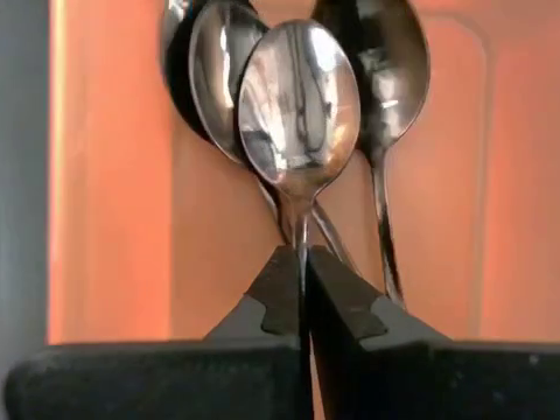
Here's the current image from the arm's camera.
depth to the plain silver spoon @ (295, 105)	10.8 centimeters
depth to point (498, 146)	14.0 centimeters
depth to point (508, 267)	13.7 centimeters
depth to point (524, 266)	13.1 centimeters
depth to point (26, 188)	14.0 centimeters
